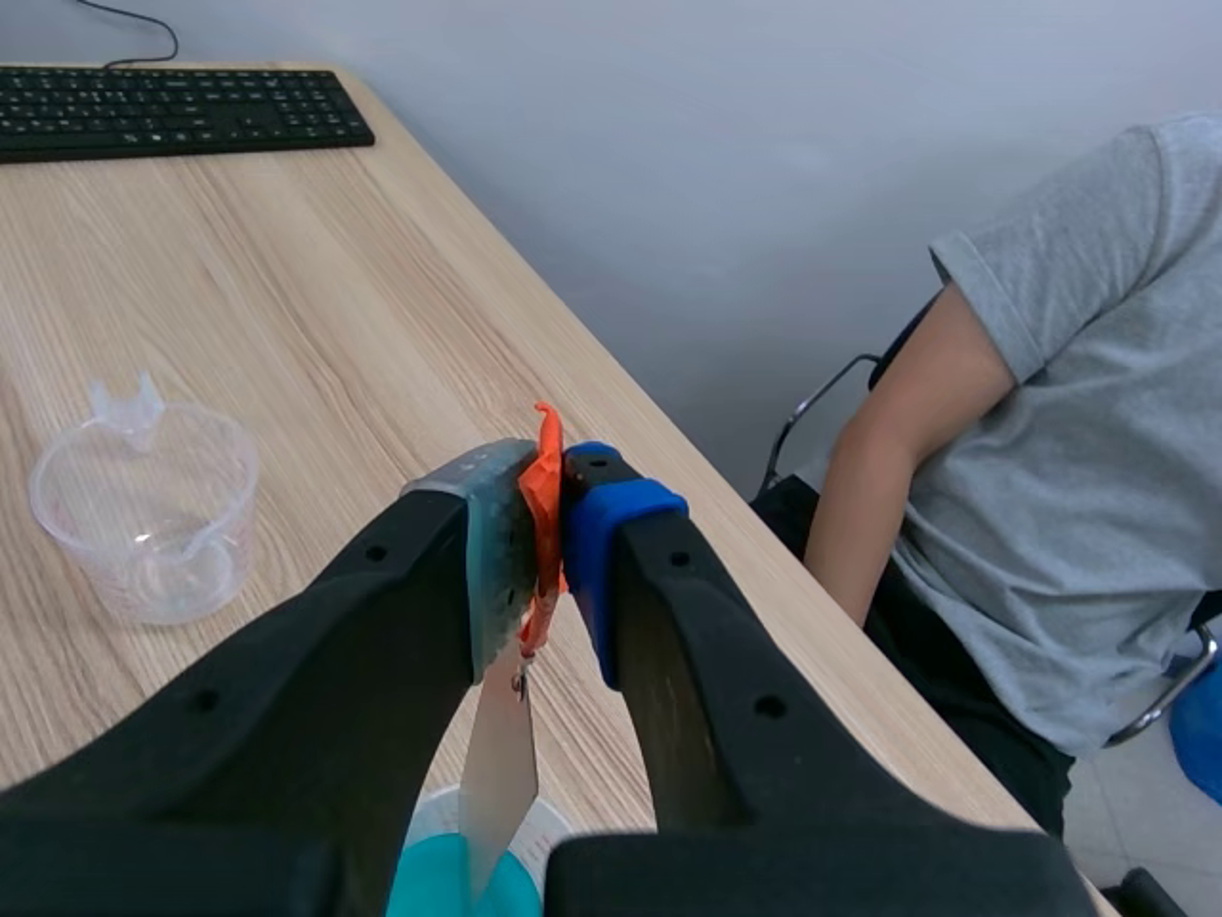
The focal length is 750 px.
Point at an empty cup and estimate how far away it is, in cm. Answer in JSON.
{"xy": [146, 509], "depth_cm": 41.8}
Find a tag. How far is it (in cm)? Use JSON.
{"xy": [543, 520], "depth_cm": 12.1}
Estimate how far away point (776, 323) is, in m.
1.01
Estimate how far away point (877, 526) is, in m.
0.69
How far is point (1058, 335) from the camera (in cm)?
62.1
